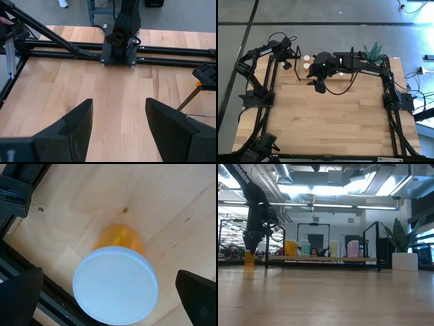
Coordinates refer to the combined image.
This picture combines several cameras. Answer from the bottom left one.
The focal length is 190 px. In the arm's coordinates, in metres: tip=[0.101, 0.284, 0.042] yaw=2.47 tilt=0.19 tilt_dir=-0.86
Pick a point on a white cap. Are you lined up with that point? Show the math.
White cap: pixel (116, 294)
Going straight down, the gripper lands at: (110, 278)
Offset right in the picture ~ 0.005 m
Offset up in the picture ~ -0.003 m
Picture right, in the arm's axes = (cos(yaw), sin(yaw)) = (cos(2.47), sin(2.47)) = (-0.783, 0.622)
Picture up, in the arm's axes = (-sin(yaw), cos(yaw)) = (-0.622, -0.783)
Move = offset right * picture right + offset up * picture up = 0.005 * (-0.783, 0.622) + (-0.003) * (-0.622, -0.783) = (-0.002, 0.005) m
New position = tip + move = (0.101, 0.284) + (-0.002, 0.005) = (0.099, 0.289) m
Distance to move = sqrt((-0.002)**2 + 0.005**2) = 0.005 m
Lined up (within 0.02 m)? 0.005 < 0.02, so yes
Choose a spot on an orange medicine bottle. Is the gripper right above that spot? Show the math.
Orange medicine bottle: pixel (121, 239)
Going straight down, the gripper lands at: (110, 278)
Offset right in the picture ~ 0.004 m
Offset up in the picture ~ 0.013 m
Picture right, in the arm's axes = (cos(yaw), sin(yaw)) = (cos(2.47), sin(2.47)) = (-0.783, 0.622)
Picture up, in the arm's axes = (-sin(yaw), cos(yaw)) = (-0.622, -0.783)
Move = offset right * picture right + offset up * picture up = 0.004 * (-0.783, 0.622) + 0.013 * (-0.622, -0.783) = (-0.011, -0.008) m
New position = tip + move = (0.101, 0.284) + (-0.011, -0.008) = (0.090, 0.276) m
Distance to move = sqrt((-0.011)**2 + (-0.008)**2) = 0.014 m
Lined up (within 0.02 m)? 0.014 < 0.02, so yes
